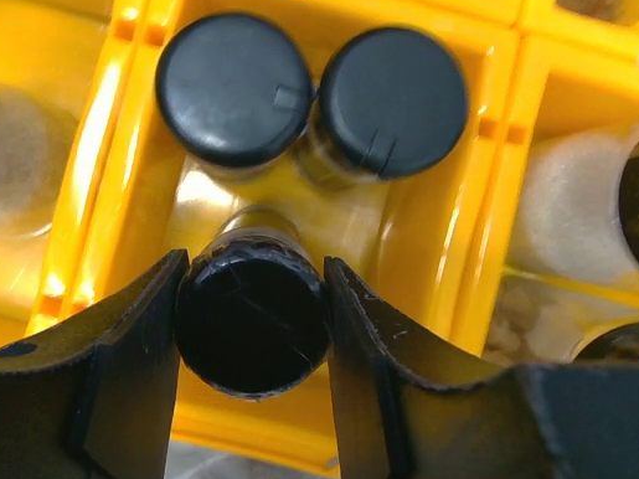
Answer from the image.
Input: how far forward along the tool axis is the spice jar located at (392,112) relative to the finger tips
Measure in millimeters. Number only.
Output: 19
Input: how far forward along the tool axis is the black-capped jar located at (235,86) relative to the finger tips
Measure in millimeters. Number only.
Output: 20
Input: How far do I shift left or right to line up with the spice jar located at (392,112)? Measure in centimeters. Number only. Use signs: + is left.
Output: -3.5
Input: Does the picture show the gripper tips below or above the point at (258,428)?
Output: above
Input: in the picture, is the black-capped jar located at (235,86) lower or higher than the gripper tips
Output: higher
